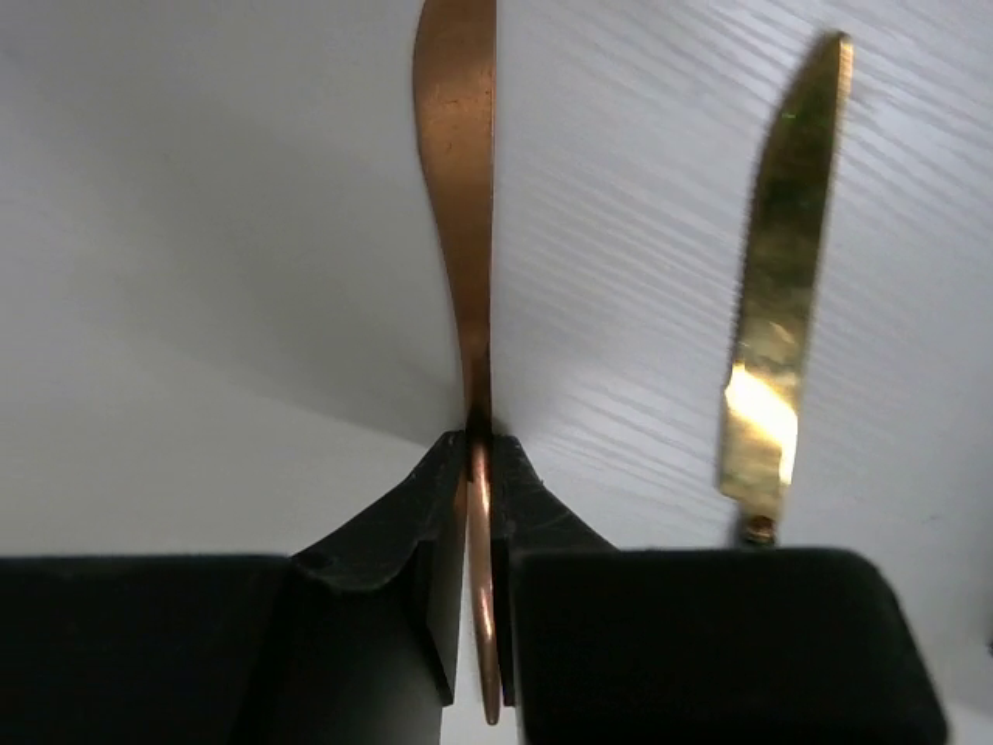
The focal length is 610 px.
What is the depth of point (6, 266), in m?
0.127
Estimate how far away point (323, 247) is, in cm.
12.5
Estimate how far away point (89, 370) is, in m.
0.139
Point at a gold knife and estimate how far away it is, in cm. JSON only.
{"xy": [792, 193], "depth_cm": 11.9}
